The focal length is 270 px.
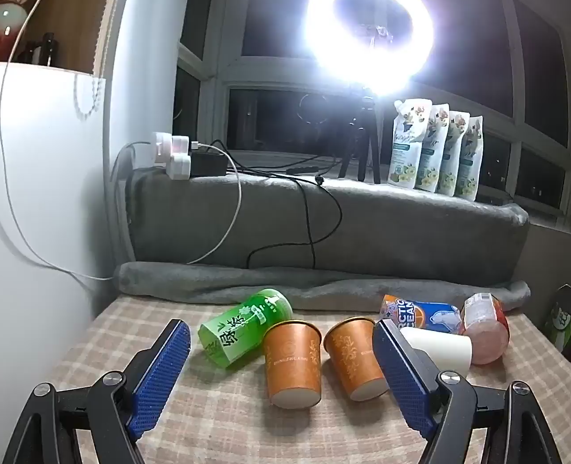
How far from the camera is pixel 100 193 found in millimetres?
410

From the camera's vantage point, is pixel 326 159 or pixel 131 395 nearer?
pixel 131 395

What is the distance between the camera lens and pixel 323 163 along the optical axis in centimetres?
113.6

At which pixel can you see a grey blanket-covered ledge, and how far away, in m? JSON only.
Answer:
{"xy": [331, 221], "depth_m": 0.431}

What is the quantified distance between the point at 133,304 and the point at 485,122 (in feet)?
5.130

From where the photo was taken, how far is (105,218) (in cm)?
43.6

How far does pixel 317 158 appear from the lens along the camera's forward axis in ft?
3.798

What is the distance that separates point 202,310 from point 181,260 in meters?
0.110

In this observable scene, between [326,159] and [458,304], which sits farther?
[326,159]

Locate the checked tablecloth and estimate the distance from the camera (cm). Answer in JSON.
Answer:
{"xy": [287, 451], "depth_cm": 19.3}

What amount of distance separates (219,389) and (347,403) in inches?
5.65

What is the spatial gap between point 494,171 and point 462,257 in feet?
3.678

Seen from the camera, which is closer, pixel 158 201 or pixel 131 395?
pixel 131 395

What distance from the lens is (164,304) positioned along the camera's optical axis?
402 mm

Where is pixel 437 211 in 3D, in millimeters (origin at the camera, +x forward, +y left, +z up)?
(425, -266, 39)

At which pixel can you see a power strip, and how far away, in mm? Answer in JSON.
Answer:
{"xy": [180, 159], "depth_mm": 395}

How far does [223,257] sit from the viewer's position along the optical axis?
0.458m

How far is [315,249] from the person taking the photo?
44.7 centimetres

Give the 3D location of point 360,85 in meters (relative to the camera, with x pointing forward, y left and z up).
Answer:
(0.480, -0.150, 0.297)

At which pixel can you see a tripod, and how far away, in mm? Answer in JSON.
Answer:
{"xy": [365, 131], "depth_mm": 463}

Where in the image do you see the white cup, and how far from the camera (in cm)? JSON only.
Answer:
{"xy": [438, 347], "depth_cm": 25.2}

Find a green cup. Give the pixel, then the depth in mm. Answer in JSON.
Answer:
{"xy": [242, 329], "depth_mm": 296}

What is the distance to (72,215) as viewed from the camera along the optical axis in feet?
1.105
